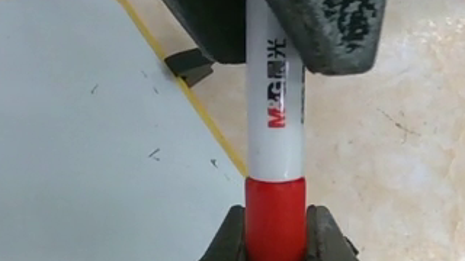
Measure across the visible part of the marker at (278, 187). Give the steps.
Actual size ≈ 1.0 cm
Endpoints: (246, 187), (304, 187)
Size in pixels = 304 − 246 = 58 px
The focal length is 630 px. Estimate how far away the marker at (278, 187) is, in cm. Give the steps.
Depth = focal length × actual size ÷ size in pixels = 630 × 1.0 ÷ 58 = 10.9 cm
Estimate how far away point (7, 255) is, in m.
0.24
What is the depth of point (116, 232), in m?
0.28
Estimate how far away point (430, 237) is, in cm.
39.1
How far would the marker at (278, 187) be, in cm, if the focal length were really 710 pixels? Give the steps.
Depth = focal length × actual size ÷ size in pixels = 710 × 1.0 ÷ 58 = 12.2 cm
